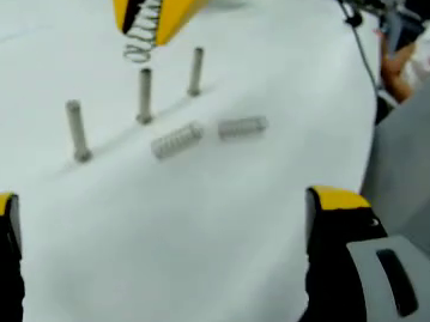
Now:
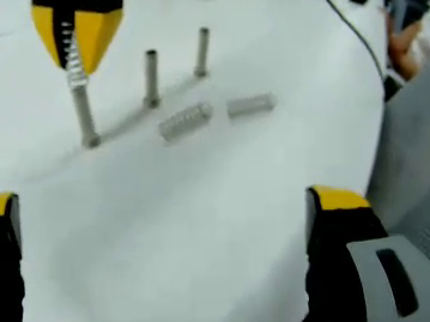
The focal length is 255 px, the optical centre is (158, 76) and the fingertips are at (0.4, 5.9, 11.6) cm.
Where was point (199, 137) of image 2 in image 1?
[189, 155]
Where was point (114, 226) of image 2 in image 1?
[104, 240]
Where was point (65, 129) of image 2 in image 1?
[56, 143]
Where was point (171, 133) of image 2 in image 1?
[163, 151]
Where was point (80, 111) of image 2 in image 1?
[73, 126]
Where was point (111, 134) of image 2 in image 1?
[103, 150]
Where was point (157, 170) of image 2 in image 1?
[147, 187]
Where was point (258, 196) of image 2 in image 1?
[246, 215]
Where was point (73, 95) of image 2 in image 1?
[67, 110]
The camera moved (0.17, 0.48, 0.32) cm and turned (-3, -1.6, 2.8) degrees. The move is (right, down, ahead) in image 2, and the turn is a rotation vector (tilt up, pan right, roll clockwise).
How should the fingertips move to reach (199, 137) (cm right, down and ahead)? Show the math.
Same point in image 1: (189, 155)
Lens distortion: small
Without the rotation = (189, 155) rotated by (3, 1.6, -2.8) degrees = (199, 139)
Shift in y = 139 - 137 = 2 px, too small to triangulate
Depth by eye: about 21.8 cm
Right of the camera = (x - centre x) * depth / focal length = (199 - 158) * 21.8 / 255 = 3.5 cm
Down from the camera = (y - centre y) * depth / focal length = (137 - 76) * 21.8 / 255 = 5.2 cm
From the fingertips = (right, down, depth) - fingertips = (3.5, 5.2, 21.8) - (0.4, 5.9, 11.6) = (3.1, -0.7, 10.2) cm
Is that point where the fingertips would close? no
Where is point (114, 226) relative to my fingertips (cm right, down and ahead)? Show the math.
Same point in image 1: (104, 240)
Lens distortion: too large to triangulate
Depth by eye: about 14.6 cm
Right of the camera: about -2.9 cm
Down from the camera: about 10.0 cm
From the fingertips = (right, down, depth) - fingertips = (-2.9, 10.0, 14.6) - (0.4, 5.9, 11.6) = (-3.3, 4.1, 3.0) cm
Is that point where the fingertips would close? no
